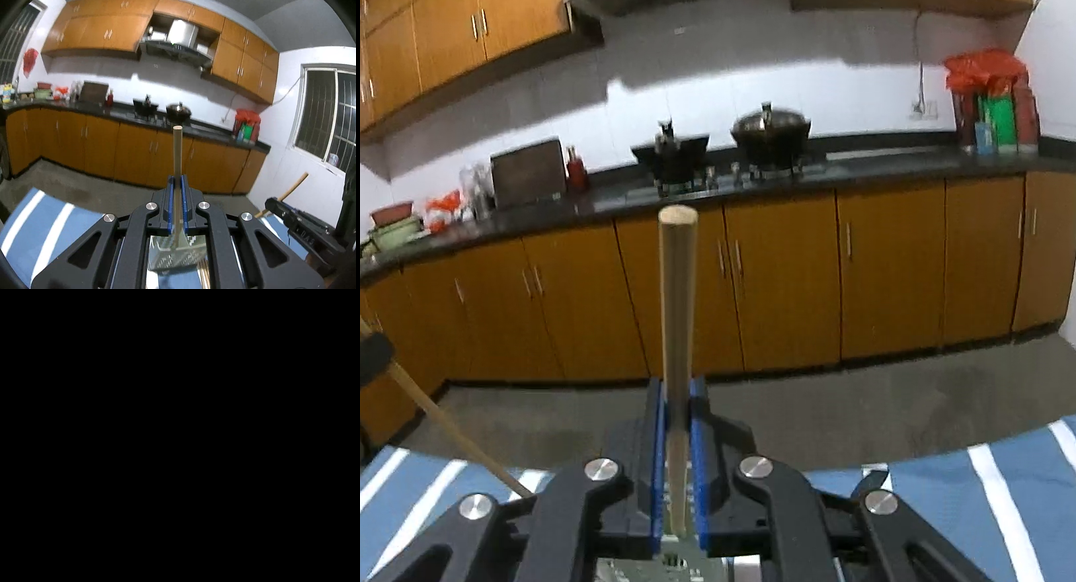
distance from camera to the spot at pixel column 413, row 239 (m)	1.75
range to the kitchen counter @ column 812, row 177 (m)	1.32
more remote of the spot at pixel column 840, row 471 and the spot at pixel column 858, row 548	spot at pixel column 840, row 471
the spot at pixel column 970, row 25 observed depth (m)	1.44
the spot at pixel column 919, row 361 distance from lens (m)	1.54
